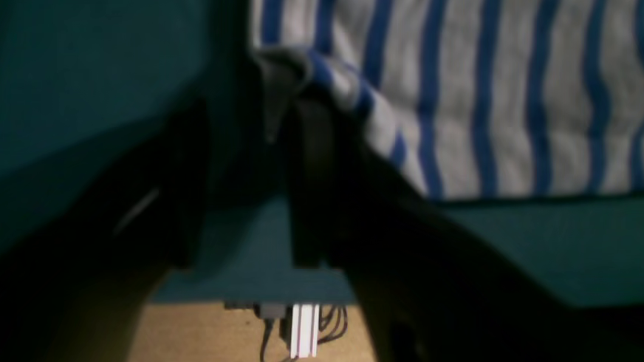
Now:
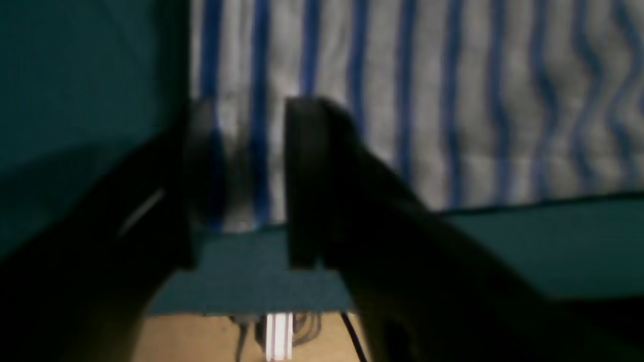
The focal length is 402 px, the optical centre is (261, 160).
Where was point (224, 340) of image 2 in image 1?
[248, 335]
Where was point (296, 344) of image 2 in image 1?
[321, 342]
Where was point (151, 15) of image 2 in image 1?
out of view
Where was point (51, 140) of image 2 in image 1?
[96, 102]
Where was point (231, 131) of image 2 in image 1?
hidden
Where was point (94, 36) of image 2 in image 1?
out of view
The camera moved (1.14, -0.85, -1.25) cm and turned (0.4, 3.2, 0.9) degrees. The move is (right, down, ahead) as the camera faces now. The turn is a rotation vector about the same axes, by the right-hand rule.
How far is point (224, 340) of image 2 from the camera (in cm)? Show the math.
Same point in image 1: (248, 335)
Lens distortion: small
With the camera's turn undone = (248, 335) rotated by (-0.4, -3.2, -0.9) degrees = (228, 339)
Parallax in x = 228 − 224 = 4 px, too small to triangulate
Depth ≈ 92.1 cm
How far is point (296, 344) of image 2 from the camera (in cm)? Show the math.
Same point in image 1: (321, 342)
Lens distortion: small
With the camera's turn undone = (321, 342) rotated by (-0.4, -3.2, -0.9) degrees = (301, 343)
Parallax in x = 301 − 296 = 5 px, too small to triangulate
Depth ≈ 95.9 cm
